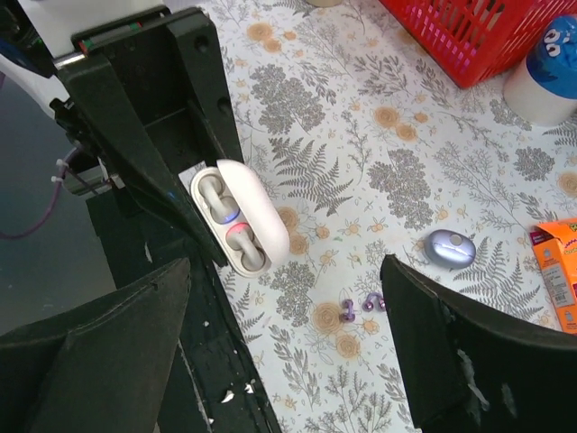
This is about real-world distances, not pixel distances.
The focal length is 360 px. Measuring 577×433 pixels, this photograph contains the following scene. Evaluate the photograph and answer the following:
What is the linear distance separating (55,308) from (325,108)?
489 millimetres

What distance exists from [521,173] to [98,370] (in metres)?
0.60

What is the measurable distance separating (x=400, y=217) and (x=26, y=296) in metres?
0.53

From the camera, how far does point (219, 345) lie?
0.45m

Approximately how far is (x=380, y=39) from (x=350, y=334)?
19.83 inches

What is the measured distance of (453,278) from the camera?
0.47 meters

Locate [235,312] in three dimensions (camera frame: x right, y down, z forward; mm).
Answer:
(-69, 120, 462)

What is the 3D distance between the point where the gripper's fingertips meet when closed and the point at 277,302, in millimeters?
329

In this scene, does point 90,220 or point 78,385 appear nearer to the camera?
point 78,385

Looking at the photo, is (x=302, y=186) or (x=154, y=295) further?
(x=302, y=186)

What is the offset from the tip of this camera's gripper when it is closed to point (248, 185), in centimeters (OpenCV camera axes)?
(-1.9, -3.7, 2.9)

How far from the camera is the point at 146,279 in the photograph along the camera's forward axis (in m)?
0.12

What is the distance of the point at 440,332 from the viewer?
92mm

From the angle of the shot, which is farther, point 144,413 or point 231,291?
point 231,291

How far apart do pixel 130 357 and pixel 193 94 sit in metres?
0.14

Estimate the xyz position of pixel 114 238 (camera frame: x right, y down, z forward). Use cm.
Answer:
(-24.9, 2.6, 50.3)

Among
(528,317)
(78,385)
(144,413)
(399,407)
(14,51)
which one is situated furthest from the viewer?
(528,317)

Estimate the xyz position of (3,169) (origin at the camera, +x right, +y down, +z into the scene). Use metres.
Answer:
(-0.447, -0.080, 0.548)

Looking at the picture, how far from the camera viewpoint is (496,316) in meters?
0.09

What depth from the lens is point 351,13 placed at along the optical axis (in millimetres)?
645

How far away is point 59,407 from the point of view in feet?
0.22

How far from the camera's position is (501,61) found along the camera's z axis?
535 mm

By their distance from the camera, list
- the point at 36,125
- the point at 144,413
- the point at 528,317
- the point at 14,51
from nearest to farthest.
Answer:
the point at 144,413 < the point at 14,51 < the point at 528,317 < the point at 36,125

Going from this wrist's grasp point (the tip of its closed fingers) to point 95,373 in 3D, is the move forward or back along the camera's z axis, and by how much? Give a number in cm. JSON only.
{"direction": "back", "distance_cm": 7.2}

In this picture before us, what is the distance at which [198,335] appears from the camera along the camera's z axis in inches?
17.94

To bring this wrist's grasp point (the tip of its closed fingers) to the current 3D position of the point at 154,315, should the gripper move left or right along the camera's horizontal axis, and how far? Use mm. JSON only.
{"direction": "left", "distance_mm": 40}

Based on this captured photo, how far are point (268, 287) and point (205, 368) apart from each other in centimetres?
12.7
